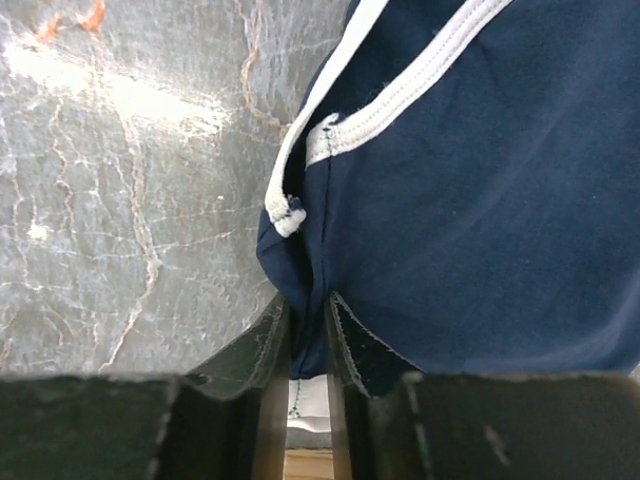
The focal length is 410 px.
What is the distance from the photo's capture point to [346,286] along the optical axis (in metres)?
0.14

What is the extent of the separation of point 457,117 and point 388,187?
0.094ft

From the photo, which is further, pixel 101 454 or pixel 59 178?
pixel 59 178

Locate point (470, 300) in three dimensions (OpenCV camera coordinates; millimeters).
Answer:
(53, 21, 146)

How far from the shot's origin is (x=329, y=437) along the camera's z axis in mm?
182

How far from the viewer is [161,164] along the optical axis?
0.13m

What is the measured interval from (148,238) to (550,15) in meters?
0.14

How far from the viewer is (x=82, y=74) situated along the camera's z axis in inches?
4.60

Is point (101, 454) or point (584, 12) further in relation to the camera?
point (584, 12)

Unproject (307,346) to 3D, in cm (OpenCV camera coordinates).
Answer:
(-0.5, 3.8, 14.8)

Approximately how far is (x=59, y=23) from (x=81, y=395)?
11.9 centimetres

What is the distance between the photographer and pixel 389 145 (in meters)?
0.12

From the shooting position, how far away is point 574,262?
0.14 m

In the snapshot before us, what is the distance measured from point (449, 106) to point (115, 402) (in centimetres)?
11.8

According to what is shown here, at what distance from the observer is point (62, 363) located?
0.16 metres

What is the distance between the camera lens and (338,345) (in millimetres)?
93

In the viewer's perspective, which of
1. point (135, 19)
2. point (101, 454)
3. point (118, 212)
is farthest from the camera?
point (118, 212)

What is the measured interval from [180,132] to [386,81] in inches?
2.49

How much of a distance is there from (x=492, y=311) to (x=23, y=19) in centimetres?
17.1

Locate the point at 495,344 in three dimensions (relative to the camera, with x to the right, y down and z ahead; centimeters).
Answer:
(6.5, 3.9, 15.2)

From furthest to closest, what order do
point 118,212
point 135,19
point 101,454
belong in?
point 118,212
point 135,19
point 101,454

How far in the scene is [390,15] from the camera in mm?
114

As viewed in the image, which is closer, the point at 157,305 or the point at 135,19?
the point at 135,19
